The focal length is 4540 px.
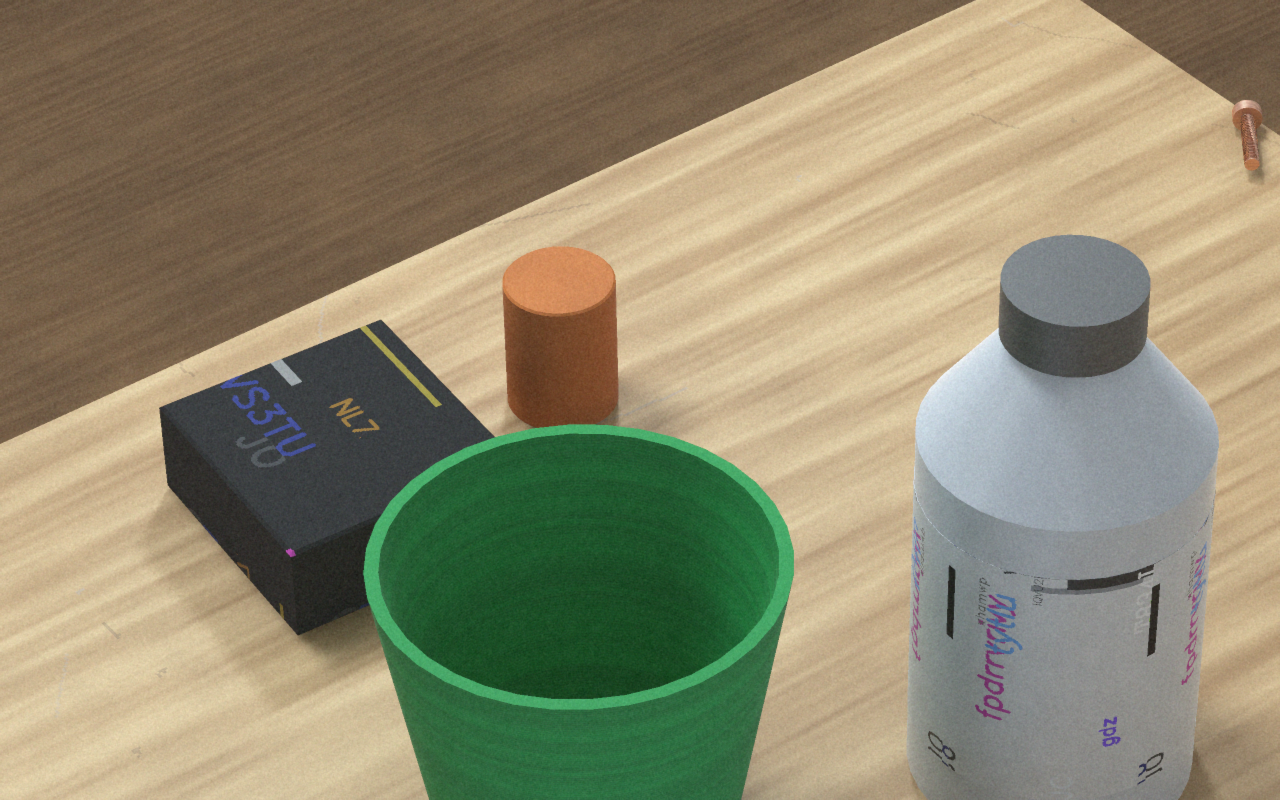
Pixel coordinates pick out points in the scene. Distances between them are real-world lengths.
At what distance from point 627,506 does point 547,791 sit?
7.8 cm

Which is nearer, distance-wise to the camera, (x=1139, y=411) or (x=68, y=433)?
(x=1139, y=411)

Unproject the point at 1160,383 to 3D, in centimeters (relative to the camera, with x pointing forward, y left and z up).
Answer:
(91.8, -10.5, 0.3)

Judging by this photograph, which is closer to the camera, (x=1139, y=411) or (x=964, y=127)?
(x=1139, y=411)

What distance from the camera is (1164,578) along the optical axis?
3.039ft

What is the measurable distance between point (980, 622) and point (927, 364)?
0.560 ft

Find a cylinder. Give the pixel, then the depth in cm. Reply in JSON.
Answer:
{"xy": [560, 337], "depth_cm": 105.9}

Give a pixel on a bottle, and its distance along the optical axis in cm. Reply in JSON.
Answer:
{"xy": [1060, 545], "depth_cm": 91.2}

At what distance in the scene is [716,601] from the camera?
95.9cm

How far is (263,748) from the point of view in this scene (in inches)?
39.19

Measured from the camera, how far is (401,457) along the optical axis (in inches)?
40.63

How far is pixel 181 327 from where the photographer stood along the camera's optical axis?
259.6 centimetres

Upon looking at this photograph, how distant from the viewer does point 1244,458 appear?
1.066 m

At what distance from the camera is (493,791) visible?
0.917 metres

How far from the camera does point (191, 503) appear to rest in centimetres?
105.3

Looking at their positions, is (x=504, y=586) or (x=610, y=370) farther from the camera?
(x=610, y=370)

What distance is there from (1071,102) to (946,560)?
0.897ft

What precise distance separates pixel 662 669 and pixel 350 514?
0.086 m

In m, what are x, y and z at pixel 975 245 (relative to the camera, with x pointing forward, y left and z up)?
(1.131, -0.084, 0.038)
